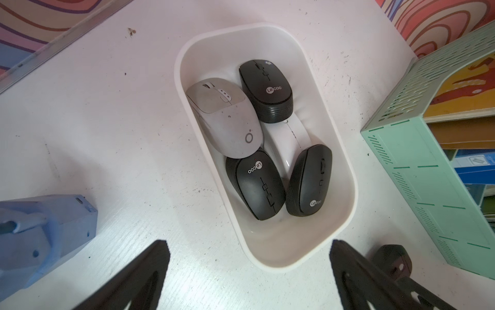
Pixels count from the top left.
the white storage box seen at (x=279, y=241) distance along gripper axis - 8.9 centimeters
the white storage box seen at (x=279, y=241) left/right from fingers - 3.9 centimeters right
